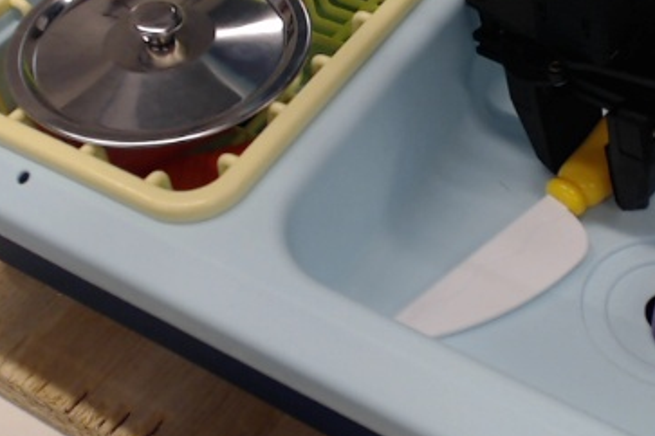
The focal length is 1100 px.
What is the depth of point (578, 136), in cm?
39.7
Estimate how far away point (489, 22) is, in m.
0.380
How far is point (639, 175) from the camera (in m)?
0.353
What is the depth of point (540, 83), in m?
0.366
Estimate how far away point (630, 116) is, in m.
0.337
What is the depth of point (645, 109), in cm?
33.7
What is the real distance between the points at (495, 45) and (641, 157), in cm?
6.8
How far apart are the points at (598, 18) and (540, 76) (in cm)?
4.7
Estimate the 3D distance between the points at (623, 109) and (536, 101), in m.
0.034
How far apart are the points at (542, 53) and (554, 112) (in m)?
0.024
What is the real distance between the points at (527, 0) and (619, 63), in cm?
4.5
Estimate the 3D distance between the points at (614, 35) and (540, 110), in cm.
5.1
